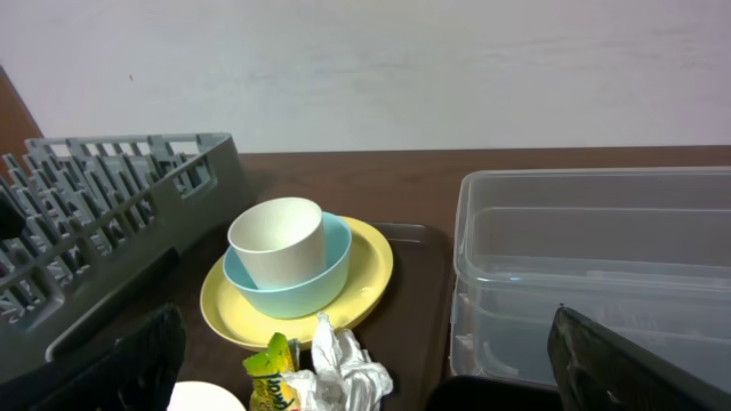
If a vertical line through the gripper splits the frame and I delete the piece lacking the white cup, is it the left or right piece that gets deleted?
Right

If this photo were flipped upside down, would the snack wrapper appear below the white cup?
No

